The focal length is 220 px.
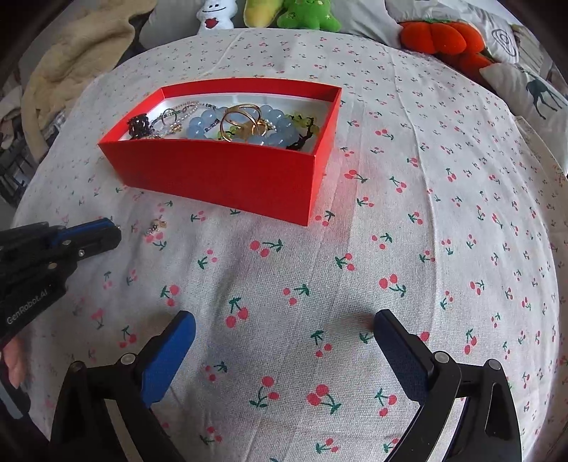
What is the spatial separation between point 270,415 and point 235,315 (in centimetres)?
5.8

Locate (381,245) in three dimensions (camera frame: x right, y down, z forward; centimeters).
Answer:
(6.1, -0.3, 12.9)

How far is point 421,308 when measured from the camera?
111 mm

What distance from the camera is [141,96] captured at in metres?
0.233

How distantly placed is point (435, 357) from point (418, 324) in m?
0.052

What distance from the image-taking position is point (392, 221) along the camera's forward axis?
0.446 feet

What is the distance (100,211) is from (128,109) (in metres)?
0.208

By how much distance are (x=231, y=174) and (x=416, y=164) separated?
0.528ft

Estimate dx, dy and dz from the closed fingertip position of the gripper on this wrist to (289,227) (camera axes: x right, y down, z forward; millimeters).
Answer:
(1, -50, 7)

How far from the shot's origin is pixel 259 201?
0.129 meters

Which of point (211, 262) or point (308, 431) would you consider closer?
point (308, 431)

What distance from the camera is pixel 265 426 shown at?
0.083 m

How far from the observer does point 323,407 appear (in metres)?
0.088

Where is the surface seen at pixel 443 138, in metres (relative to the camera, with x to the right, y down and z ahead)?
(0.189, -0.133, 0.184)

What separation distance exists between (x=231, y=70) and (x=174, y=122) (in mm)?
184

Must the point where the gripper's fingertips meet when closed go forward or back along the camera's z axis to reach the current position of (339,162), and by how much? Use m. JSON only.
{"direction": "forward", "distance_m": 0.033}

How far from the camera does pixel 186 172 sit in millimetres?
123

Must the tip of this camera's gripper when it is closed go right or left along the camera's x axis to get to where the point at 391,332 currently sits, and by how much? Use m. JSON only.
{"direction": "right", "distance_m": 0.047}

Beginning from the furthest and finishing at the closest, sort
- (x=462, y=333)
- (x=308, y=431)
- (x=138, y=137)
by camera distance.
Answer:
(x=138, y=137), (x=462, y=333), (x=308, y=431)

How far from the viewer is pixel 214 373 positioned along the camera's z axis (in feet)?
0.323

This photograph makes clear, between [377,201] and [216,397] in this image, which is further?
[377,201]

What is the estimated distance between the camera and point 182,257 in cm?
13.1

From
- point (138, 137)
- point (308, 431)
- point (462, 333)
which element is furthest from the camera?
point (138, 137)

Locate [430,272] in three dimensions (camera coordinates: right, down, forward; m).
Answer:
(0.095, 0.015, 0.119)

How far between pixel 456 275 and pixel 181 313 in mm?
175

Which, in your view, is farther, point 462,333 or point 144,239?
point 144,239

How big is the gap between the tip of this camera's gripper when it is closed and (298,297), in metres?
0.017
